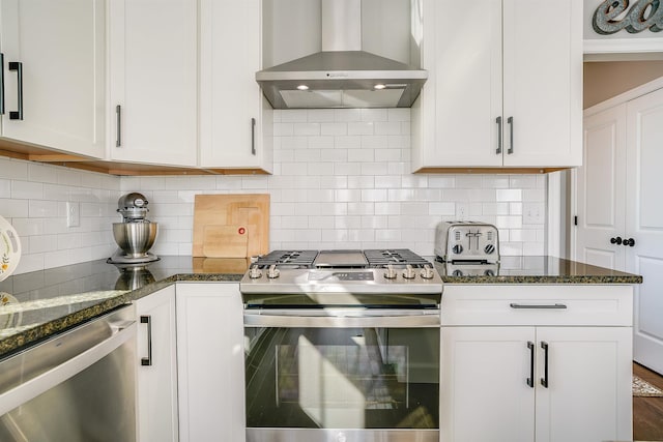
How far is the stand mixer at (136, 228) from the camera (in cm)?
202.0
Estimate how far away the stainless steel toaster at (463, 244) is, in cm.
199.6
